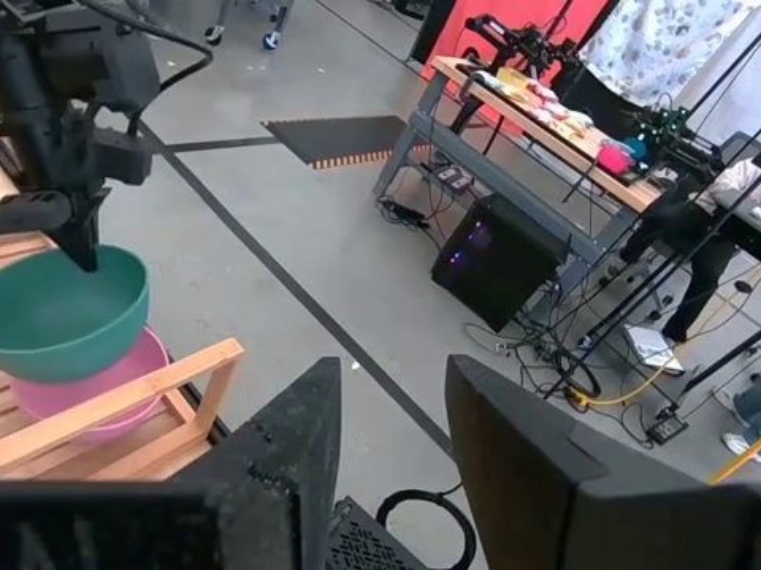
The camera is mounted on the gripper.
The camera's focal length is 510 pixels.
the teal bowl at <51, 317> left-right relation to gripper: left
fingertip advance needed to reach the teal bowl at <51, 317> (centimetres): 33
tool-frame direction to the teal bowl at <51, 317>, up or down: down
